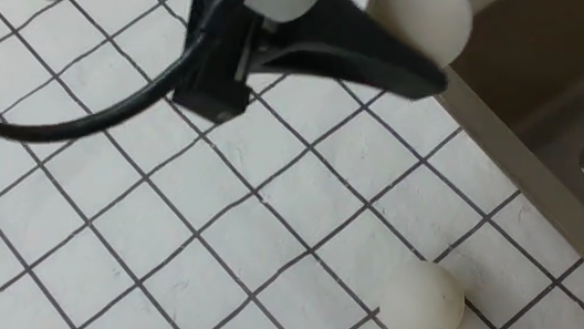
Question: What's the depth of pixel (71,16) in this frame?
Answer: approx. 623 millimeters

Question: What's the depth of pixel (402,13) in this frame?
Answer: approx. 340 millimeters

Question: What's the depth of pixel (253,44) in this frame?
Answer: approx. 312 millimeters

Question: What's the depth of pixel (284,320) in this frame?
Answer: approx. 501 millimeters

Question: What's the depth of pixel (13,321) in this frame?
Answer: approx. 521 millimeters

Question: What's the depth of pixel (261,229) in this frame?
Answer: approx. 529 millimeters

